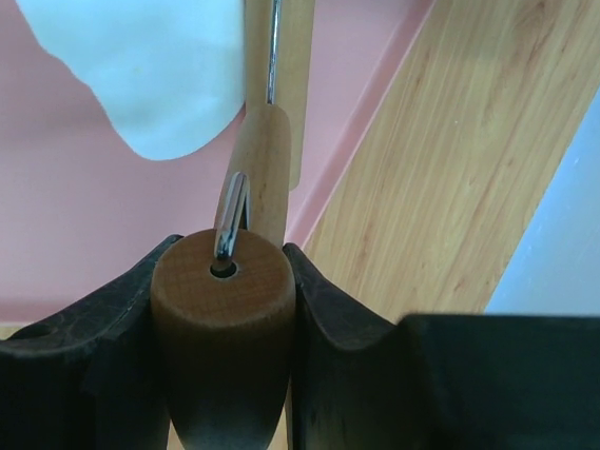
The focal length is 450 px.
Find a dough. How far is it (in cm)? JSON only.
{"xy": [130, 6], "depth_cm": 19.0}
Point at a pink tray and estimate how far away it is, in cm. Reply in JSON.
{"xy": [34, 208], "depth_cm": 21.2}
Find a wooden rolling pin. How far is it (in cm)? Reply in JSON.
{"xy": [224, 305], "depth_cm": 8.9}
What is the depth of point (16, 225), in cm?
21.1
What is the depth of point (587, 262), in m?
0.477
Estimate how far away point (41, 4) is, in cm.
17.4
